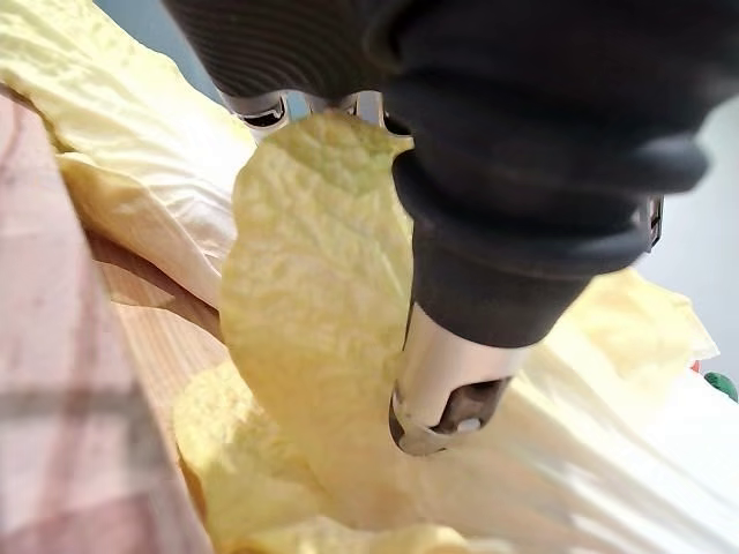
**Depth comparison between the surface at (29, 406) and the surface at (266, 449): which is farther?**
the surface at (266, 449)

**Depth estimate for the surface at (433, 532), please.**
around 9.1cm

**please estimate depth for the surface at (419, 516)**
around 11.6cm

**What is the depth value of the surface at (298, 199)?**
around 11.5cm

